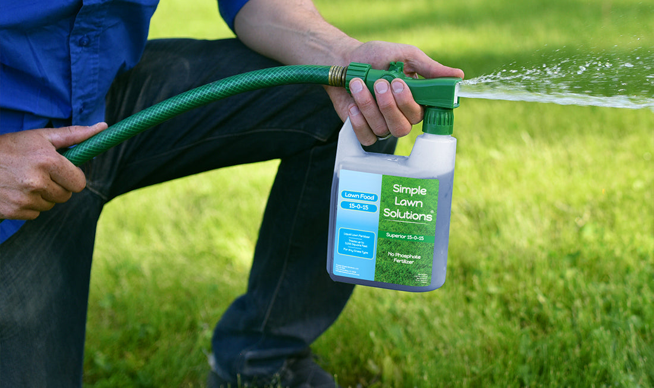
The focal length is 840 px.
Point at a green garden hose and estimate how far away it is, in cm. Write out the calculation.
Location: (201, 100)
Opposite edges: (63, 153), (342, 66)
Span in the image = √((342 − 63)² + (153 − 66)²) = 292 px
Real span ≈ 33.9 cm
Depth = focal length × real span / span in the image = 840 × 33.9 / 292 = 97.5 cm
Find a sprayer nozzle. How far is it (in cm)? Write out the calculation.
Location: (418, 87)
Opposite edges: (347, 68), (457, 96)
Span in the image = √((457 − 347)² + (96 − 68)²) = 114 px
Real span ≈ 12.7 cm
Depth = focal length × real span / span in the image = 840 × 12.7 / 114 = 93.6 cm
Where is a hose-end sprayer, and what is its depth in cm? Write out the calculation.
Location: (393, 194)
Opposite edges: (380, 286), (413, 78)
Span in the image = √((413 − 380)² + (286 − 78)²) = 211 px
Real span ≈ 24.3 cm
Depth = focal length × real span / span in the image = 840 × 24.3 / 211 = 96.7 cm
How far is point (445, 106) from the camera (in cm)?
93.3
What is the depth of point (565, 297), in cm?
136.1
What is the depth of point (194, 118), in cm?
111.5
